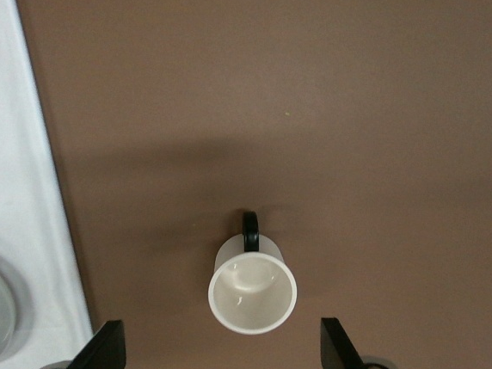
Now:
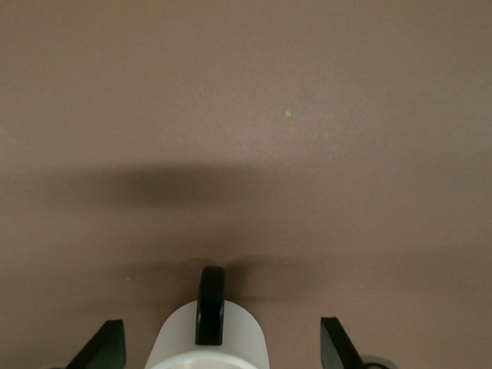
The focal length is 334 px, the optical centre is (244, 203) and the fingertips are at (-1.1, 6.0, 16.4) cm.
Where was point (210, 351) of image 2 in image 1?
[253, 254]
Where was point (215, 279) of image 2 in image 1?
[252, 217]
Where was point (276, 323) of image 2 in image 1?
[293, 249]
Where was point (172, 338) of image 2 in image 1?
[226, 253]
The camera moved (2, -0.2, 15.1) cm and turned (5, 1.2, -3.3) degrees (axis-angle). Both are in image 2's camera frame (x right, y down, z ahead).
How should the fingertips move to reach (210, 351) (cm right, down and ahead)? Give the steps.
Same point in image 1: (253, 254)
Lens distortion: small
Corrected for the turn = (253, 254) rotated by (-5, -1.2, 3.3) degrees = (242, 285)
Disparity in y = 285 - 351 = -66 px
Pixels from centre = 285 - 203 = 82 px
Depth = (focal length * move down - pixels from centre * move ahead) / disparity = (334 * (-0.2) - 82 * 15.1) / (-66) = (-66.8 - 1238.2) / (-66) = -1305 / (-66) = 19.8 cm
Right of the camera = (x - centre x) * depth / focal length = (210 - 244) * 19.8 / 334 = -2.0 cm
Down from the camera = (y - centre y) * depth / focal length = (351 - 203) * 19.8 / 334 = 8.8 cm
From the fingertips = (right, down, depth) - fingertips = (-2.0, 8.8, 19.8) - (-1.1, 6.0, 16.4) = (-0.9, 2.8, 3.4) cm
Is that point where the fingertips would close? no
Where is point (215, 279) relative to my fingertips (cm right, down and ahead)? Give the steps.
Same point in image 1: (252, 217)
Lens distortion: small
Corrected for the turn = (252, 217) rotated by (-5, -1.2, 3.3) degrees = (243, 247)
Disparity in y = 247 - 279 = -32 px
Pixels from centre = 247 - 203 = 44 px
Depth = (focal length * move down - pixels from centre * move ahead) / disparity = (334 * (-0.2) - 44 * 15.1) / (-32) = (-66.8 - 664.4) / (-32) = -731.2 / (-32) = 22.9 cm
Right of the camera = (x - centre x) * depth / focal length = (215 - 244) * 22.9 / 334 = -2.0 cm
Down from the camera = (y - centre y) * depth / focal length = (279 - 203) * 22.9 / 334 = 5.2 cm
From the fingertips = (right, down, depth) - fingertips = (-2.0, 5.2, 22.9) - (-1.1, 6.0, 16.4) = (-0.9, -0.8, 6.5) cm
Is that point where the fingertips would close? no
